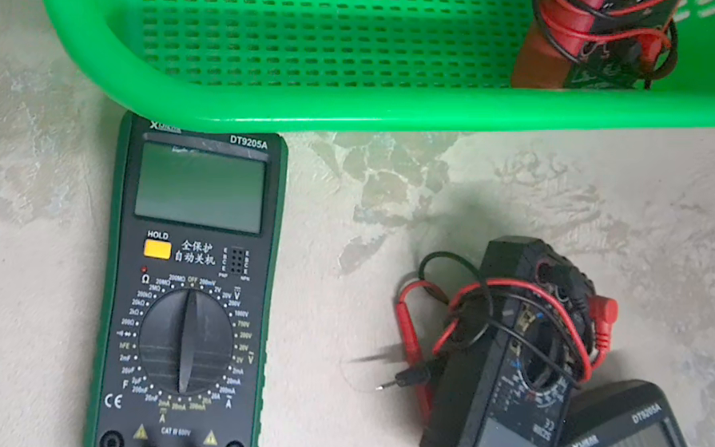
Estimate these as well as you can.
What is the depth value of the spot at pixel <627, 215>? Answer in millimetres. About 395mm
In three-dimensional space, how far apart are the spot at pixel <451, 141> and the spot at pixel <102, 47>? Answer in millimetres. About 226mm
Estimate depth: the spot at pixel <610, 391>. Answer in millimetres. About 345mm
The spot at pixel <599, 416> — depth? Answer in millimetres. About 328mm
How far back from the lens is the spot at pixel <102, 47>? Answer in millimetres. About 165mm
